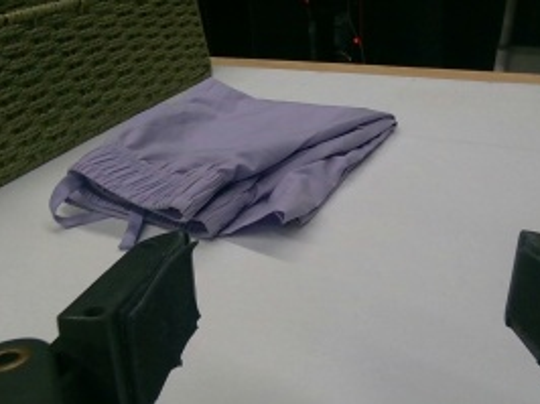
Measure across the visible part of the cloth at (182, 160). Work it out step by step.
Actual size ~ 24.1 cm
Opposite edges: (68, 174), (387, 137)
Size in the image = sqrt((387 - 68)**2 + (174 - 137)**2) = 321 px
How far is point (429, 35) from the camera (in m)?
1.500
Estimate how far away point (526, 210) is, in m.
0.279
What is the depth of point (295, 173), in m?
0.300
